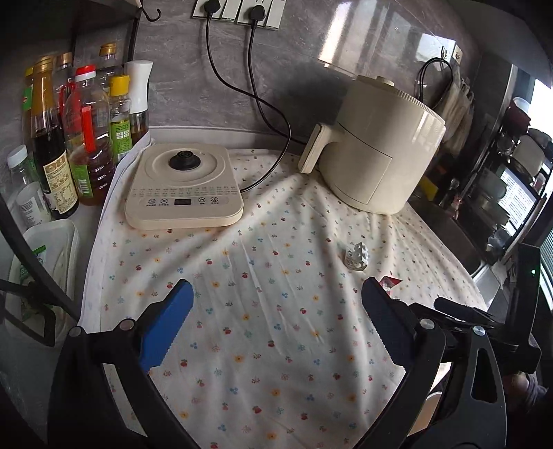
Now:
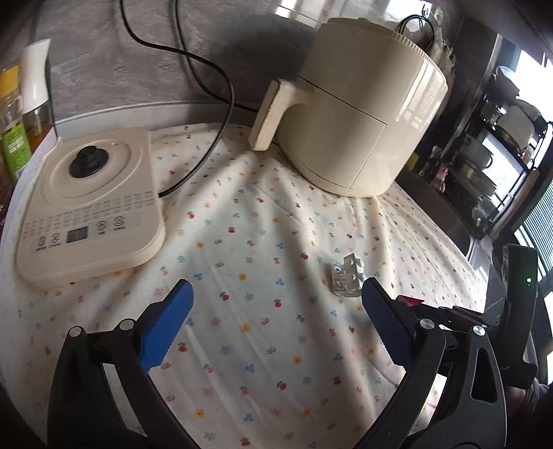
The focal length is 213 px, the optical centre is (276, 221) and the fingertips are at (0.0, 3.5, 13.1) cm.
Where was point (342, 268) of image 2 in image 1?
[353, 253]
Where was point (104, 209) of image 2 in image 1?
[202, 191]
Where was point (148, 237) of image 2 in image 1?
[234, 210]
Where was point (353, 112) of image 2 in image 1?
[369, 149]
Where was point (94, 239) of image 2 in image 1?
[196, 206]
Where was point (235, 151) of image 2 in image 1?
[287, 172]
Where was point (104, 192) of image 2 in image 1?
[201, 182]
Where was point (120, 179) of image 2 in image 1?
[212, 176]
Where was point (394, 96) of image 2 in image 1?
[398, 139]
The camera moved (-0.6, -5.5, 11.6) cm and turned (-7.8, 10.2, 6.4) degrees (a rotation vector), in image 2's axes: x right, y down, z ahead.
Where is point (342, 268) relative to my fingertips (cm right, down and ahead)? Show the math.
Same point in image 1: (353, 253)
Lens distortion: small
With the camera's turn undone = (353, 253) rotated by (7.8, -10.2, -6.4) degrees = (313, 217)
Parallax in y = 217 - 268 = -51 px
Pixels from centre = 217 - 221 = -4 px
Depth = (focal length * move down - pixels from centre * move ahead) / parallax = (213 * (-5.5) - (-4) * 11.6) / (-51) = (-1171.5 - (-46.4)) / (-51) = -1125.1 / (-51) = 22.1 cm
Right of the camera ≈ 7.1 cm
Down from the camera ≈ 5.1 cm
From the fingertips = (right, down, depth) - fingertips = (7.1, 5.1, 22.1) - (0.0, 3.5, 13.1) = (7.1, 1.6, 9.0) cm
Would closing now pinch that exact spot? no
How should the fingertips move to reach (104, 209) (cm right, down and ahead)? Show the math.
Same point in image 1: (202, 191)
Lens distortion: too large to triangulate
Estimated depth ≈ 14.7 cm
Right of the camera ≈ -15.6 cm
Down from the camera ≈ -1.1 cm
From the fingertips = (right, down, depth) - fingertips = (-15.6, -1.1, 14.7) - (0.0, 3.5, 13.1) = (-15.6, -4.6, 1.6) cm
Would closing now pinch that exact spot? no
